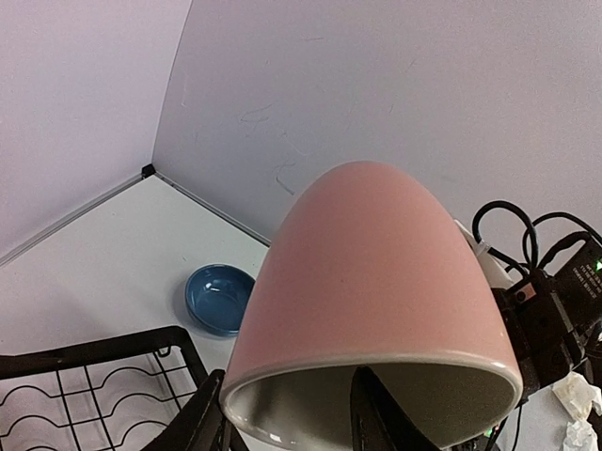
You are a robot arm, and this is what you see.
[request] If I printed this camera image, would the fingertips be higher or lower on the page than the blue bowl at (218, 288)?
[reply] Lower.
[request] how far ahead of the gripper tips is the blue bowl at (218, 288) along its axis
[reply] Around 316 millimeters.
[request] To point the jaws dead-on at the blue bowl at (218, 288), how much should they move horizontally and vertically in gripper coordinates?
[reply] 111 millimeters left; 206 millimeters down.
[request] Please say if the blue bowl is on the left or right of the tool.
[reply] Left.
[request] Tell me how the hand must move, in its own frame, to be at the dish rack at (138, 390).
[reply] 177 millimeters left; 220 millimeters down; 129 millimeters forward.
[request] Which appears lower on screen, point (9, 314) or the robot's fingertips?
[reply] The robot's fingertips.
